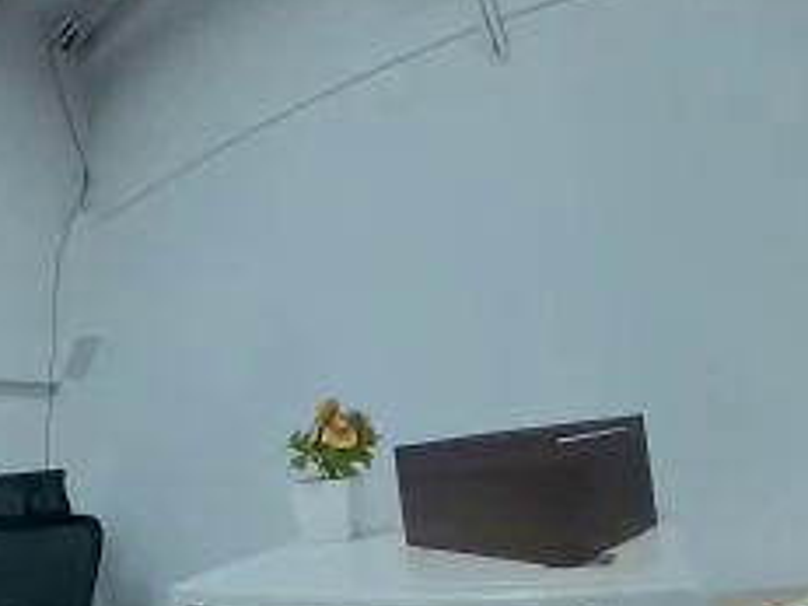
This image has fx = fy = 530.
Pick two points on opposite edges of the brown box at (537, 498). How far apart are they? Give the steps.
Real size ≈ 22.5 cm
Edges: (402, 516), (652, 484)
Size in the image = sqrt((652 - 402)^2 + (516 - 484)^2) = 252 px
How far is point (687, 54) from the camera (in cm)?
100.2
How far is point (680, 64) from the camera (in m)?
1.009
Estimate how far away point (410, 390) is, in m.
1.239
